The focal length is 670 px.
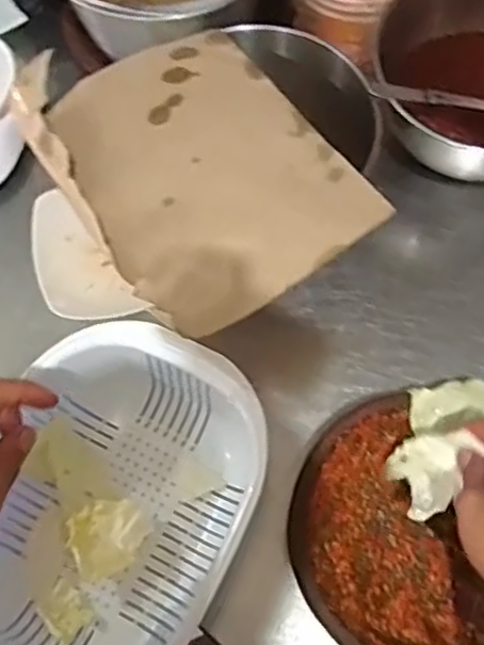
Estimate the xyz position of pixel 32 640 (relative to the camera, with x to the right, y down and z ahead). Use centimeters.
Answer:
(-15.1, 22.9, 48.7)

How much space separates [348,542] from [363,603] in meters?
0.04

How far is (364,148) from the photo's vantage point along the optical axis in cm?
53.0

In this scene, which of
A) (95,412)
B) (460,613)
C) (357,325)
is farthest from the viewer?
(357,325)

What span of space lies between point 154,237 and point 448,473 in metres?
0.28

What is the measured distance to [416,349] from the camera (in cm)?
60.1

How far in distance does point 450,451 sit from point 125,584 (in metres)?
0.26

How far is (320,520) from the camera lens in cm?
51.0

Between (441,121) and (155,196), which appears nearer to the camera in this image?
(155,196)

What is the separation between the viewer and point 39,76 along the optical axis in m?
0.55

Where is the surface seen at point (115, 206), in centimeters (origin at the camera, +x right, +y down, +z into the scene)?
(-9.8, -9.0, 51.5)

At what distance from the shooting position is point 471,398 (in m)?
0.53

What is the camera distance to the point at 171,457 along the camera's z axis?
0.55m

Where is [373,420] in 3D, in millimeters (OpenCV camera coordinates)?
(104, 77, 528)

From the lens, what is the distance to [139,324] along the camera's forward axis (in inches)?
19.83

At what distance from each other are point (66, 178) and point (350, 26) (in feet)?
1.06

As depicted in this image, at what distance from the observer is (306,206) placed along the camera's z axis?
0.51m

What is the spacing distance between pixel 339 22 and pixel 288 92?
0.15 meters

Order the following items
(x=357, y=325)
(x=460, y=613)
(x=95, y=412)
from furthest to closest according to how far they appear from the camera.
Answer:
1. (x=357, y=325)
2. (x=95, y=412)
3. (x=460, y=613)

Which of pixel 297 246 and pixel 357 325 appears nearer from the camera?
pixel 297 246

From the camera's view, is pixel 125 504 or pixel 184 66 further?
pixel 184 66

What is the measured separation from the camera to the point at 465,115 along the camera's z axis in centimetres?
63.3

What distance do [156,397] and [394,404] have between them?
0.20 metres
